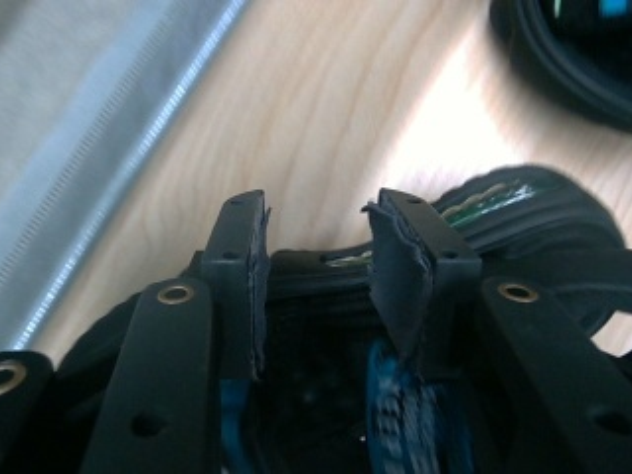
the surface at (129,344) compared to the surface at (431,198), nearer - The surface at (129,344).
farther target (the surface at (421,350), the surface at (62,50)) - The surface at (62,50).
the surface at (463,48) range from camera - 0.193 metres.
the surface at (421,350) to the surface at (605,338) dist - 0.145 metres.
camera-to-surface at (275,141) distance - 0.182 metres.
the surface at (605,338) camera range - 0.189 metres.
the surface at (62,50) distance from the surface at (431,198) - 0.169 metres.
